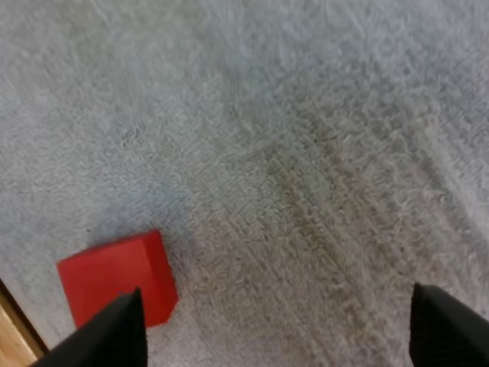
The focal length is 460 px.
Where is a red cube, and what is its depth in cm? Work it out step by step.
Location: (118, 279)
Endpoints: (68, 302), (171, 272)
Size in pixels = sqrt((171 - 68)**2 + (302 - 272)**2) = 107 px
Actual size ~ 5.2 cm
Depth = focal length * actual size / size in pixels = 460 * 5.2 / 107 = 22.4 cm
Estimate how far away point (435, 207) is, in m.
0.248
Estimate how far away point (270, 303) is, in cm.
24.7
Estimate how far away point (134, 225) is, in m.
0.243
